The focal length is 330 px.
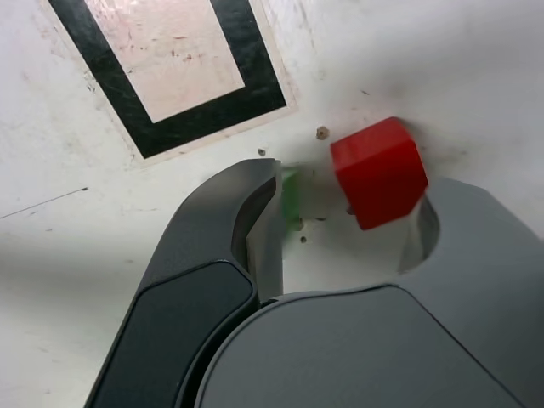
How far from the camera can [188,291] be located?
0.071 metres

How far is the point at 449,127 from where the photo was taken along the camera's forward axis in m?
0.183

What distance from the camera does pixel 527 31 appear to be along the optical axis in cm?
15.7

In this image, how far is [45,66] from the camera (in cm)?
18.6

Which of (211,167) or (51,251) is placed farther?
(51,251)

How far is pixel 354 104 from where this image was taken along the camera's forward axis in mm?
181

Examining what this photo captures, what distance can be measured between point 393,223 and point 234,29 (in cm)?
15.0

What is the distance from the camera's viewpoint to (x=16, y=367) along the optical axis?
1.122ft

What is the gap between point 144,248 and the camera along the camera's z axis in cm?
24.6

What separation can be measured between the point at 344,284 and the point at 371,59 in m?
0.154

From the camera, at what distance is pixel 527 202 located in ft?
0.657

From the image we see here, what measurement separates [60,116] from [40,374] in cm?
29.5

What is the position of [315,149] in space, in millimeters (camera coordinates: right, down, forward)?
(27, -33, 196)

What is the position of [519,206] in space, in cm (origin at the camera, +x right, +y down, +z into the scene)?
(15.4, 0.1, 20.2)

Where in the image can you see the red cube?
(379, 171)

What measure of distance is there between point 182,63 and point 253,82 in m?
0.040

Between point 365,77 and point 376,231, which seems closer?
point 365,77

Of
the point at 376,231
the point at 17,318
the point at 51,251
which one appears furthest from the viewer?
the point at 17,318
